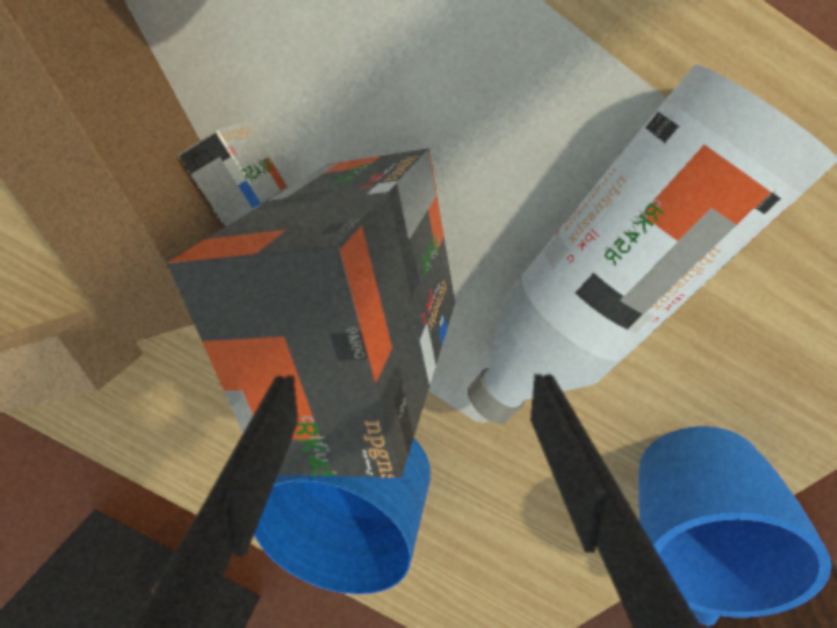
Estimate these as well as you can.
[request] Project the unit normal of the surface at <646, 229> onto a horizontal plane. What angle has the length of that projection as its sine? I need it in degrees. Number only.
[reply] 24
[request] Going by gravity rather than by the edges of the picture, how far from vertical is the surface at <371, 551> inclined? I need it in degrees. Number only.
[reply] 0
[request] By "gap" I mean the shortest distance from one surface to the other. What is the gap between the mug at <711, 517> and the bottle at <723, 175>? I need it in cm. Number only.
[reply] 7.8
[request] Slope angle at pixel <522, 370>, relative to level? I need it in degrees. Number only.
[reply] 33
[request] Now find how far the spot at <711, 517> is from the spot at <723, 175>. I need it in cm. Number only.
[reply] 16.8
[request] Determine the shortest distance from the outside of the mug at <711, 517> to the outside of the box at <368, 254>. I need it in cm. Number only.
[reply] 14.8
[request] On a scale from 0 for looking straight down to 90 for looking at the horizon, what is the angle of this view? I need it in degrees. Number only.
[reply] 32
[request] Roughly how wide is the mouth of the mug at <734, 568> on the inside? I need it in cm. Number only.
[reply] 7.4
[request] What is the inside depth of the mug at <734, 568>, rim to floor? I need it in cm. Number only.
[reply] 6.7
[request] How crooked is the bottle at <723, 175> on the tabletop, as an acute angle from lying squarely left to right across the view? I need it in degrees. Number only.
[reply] 59
